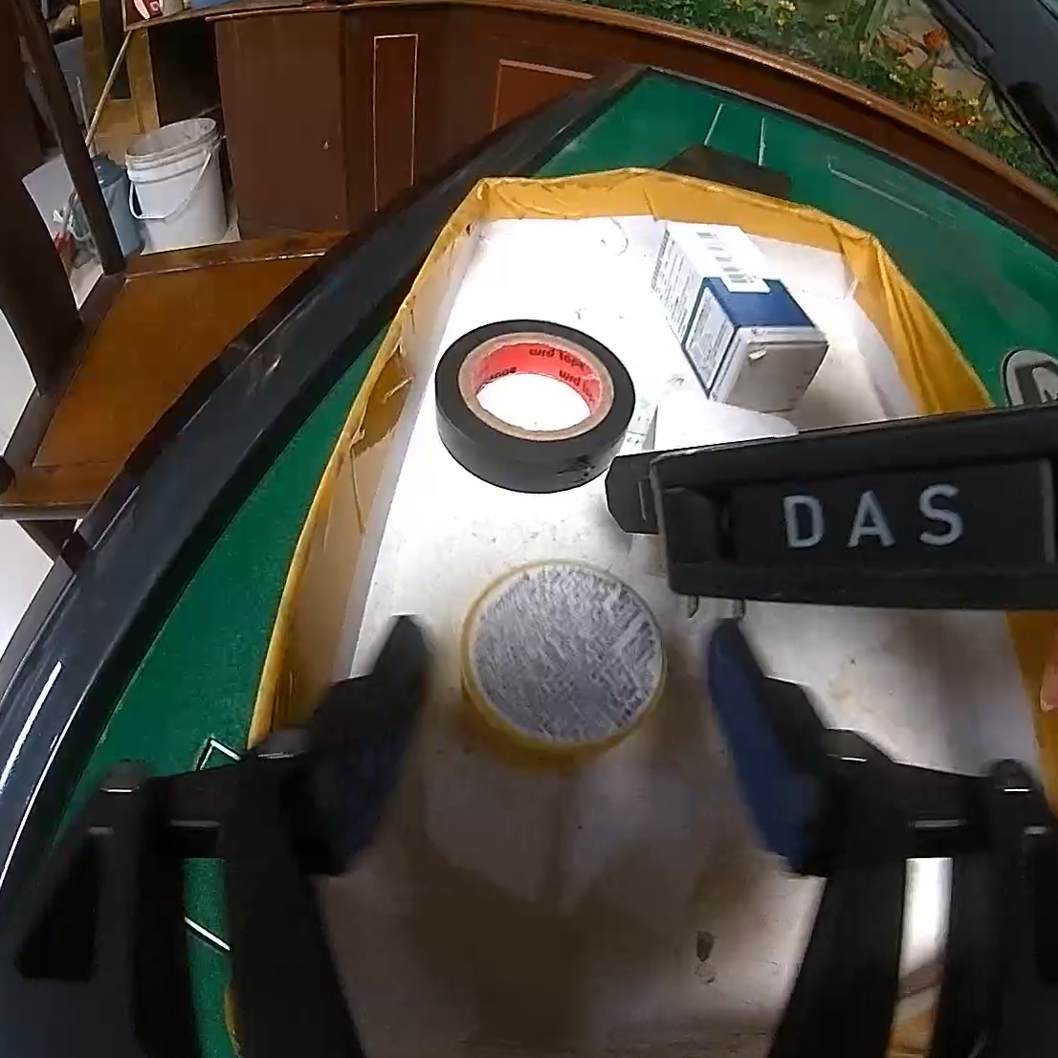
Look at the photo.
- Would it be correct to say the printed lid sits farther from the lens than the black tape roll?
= no
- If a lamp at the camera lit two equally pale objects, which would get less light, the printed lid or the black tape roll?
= the black tape roll
